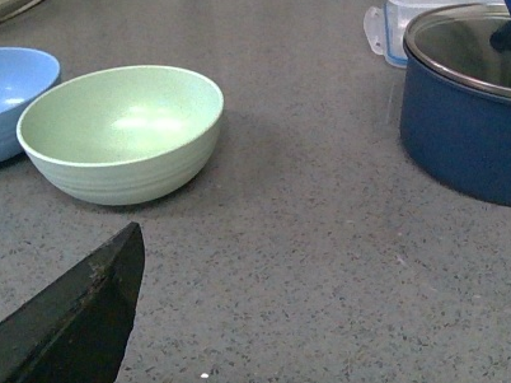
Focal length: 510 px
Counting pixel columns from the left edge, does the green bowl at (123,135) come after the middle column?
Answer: no
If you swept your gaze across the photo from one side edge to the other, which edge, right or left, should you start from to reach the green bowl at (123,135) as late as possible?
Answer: right
